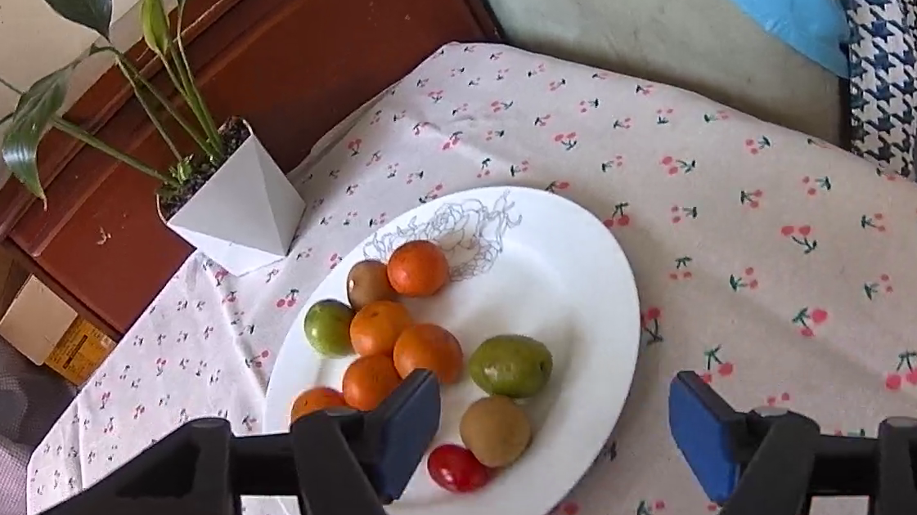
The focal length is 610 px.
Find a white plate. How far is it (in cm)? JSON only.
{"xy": [534, 267], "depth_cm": 29.4}
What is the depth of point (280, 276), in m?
0.389
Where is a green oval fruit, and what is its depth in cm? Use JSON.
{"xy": [511, 367], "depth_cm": 23.5}
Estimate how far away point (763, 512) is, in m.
0.065
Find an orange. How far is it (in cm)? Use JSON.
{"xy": [416, 267], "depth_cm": 29.6}
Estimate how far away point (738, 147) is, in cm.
29.3
